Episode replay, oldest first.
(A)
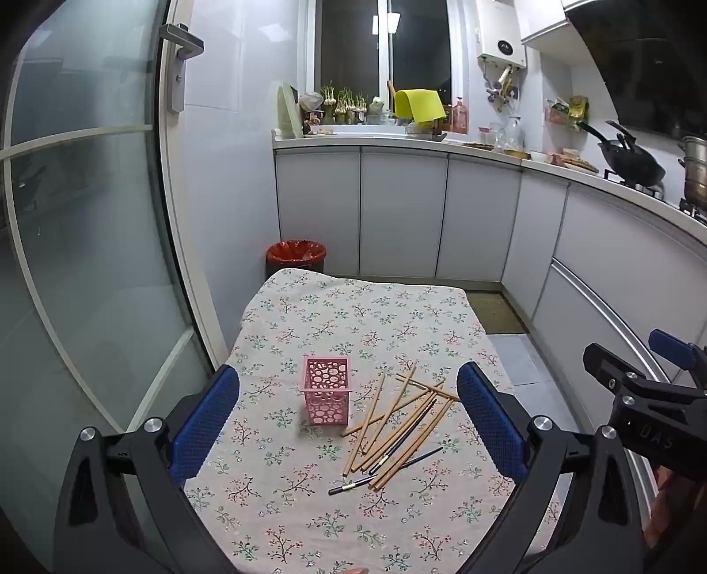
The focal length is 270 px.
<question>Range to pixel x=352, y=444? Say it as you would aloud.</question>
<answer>Forty centimetres.</answer>
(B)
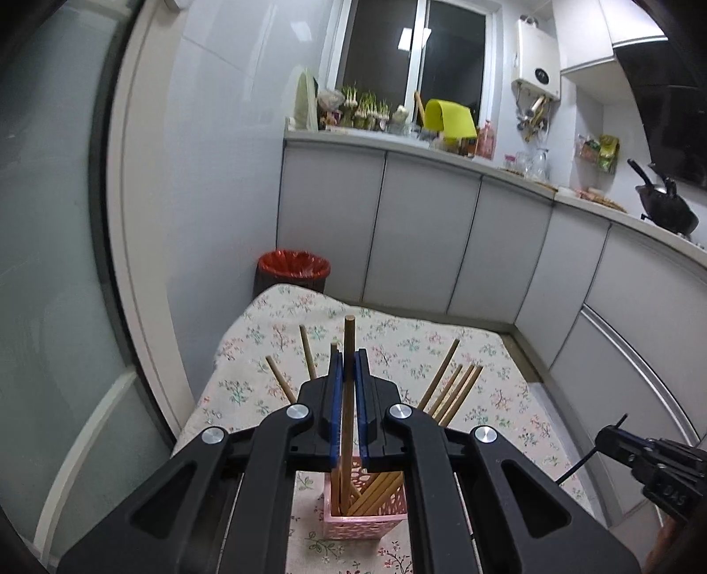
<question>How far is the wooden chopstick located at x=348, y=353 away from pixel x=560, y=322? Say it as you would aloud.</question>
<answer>One hundred thirteen centimetres.</answer>
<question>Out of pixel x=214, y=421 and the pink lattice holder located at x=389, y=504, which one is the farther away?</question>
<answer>Pixel x=214, y=421.</answer>
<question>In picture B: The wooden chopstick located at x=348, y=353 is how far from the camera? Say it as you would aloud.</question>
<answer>Twelve centimetres.</answer>
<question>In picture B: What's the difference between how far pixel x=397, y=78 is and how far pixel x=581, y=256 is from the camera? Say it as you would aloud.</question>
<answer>Fifty-four centimetres.</answer>
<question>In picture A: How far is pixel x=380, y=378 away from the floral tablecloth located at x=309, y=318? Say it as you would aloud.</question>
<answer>Twenty-five centimetres.</answer>
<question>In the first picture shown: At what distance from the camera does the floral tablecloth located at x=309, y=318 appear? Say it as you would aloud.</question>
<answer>Sixty-nine centimetres.</answer>
